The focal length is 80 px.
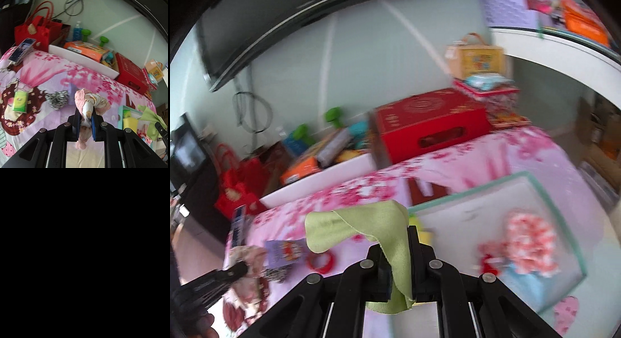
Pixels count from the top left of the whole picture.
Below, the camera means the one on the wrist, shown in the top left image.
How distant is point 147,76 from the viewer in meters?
0.573

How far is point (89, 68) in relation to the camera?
0.420 metres

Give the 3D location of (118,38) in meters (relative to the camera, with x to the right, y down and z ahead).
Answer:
(0.282, -0.377, 0.530)

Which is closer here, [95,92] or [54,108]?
[54,108]

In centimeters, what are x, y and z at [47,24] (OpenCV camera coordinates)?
(-19.2, -32.2, 30.8)

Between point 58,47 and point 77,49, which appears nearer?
point 58,47

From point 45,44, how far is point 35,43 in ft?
0.270

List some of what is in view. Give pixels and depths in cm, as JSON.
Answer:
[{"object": "printed sheet", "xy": [43, 80], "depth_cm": 27.0}, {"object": "green tissue pack", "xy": [19, 102], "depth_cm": 17.6}, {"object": "yellow sponge", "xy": [129, 123], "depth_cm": 23.3}, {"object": "leopard-print scrunchie", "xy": [57, 100], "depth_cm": 21.3}]

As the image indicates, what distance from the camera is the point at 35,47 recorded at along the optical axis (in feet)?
1.204

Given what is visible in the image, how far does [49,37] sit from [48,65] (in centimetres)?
15.5

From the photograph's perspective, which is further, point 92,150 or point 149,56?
point 149,56

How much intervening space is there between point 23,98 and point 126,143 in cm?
26.0

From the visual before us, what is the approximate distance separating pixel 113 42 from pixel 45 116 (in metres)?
0.679

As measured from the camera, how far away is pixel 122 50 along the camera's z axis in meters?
0.601

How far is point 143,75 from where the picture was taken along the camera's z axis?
59.0 cm

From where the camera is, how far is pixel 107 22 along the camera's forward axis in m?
0.449

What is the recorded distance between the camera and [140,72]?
602mm

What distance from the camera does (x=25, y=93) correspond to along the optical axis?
19.7cm
